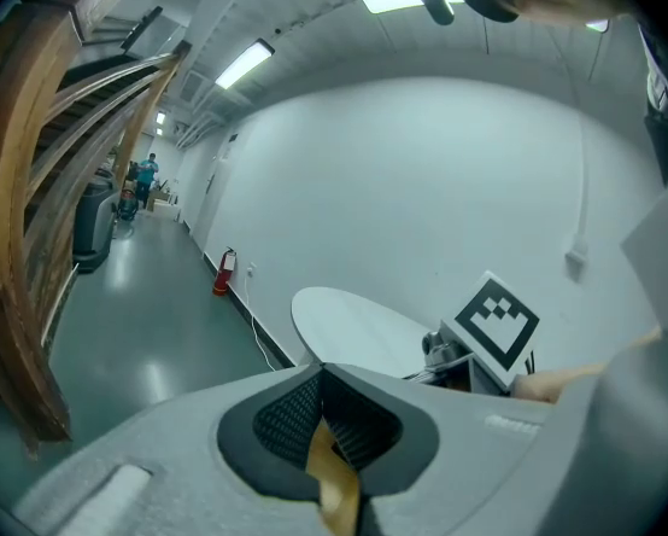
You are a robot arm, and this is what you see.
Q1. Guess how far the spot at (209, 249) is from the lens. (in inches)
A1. 86

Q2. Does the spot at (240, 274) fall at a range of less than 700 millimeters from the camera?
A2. Nope.

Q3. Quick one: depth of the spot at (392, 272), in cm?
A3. 85

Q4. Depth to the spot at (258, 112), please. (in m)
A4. 2.03

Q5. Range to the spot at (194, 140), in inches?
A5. 147

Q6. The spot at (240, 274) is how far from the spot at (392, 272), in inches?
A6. 55

